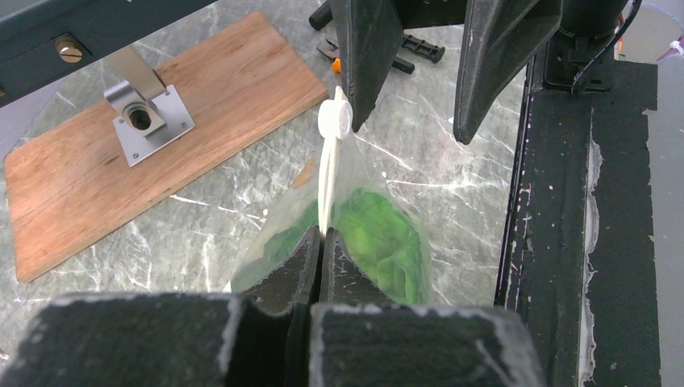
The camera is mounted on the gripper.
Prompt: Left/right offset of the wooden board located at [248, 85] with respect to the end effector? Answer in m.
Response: 0.126 metres left

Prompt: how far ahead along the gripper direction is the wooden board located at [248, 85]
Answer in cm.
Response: 33.9 centimetres

